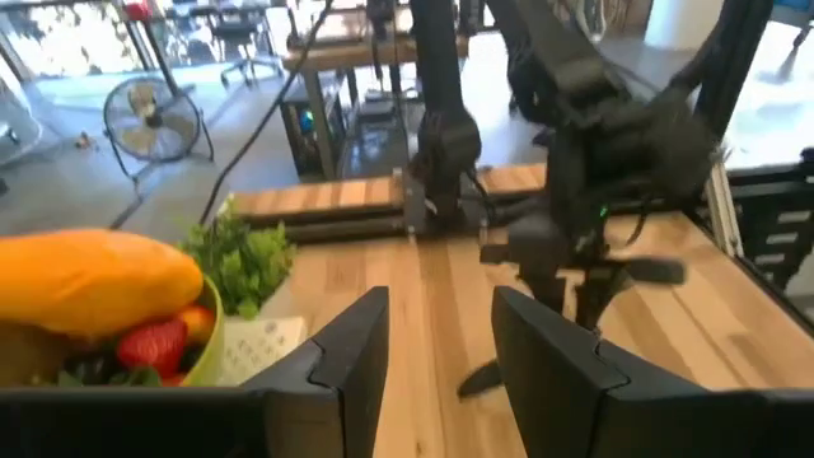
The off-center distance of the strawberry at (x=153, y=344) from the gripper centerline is 14.8 cm to the left.
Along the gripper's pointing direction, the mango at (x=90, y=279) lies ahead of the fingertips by 8.0 cm.
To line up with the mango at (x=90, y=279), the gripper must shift left.
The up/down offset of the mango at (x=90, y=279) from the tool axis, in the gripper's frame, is 3.3 cm down.
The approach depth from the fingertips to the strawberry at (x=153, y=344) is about 8.9 cm.
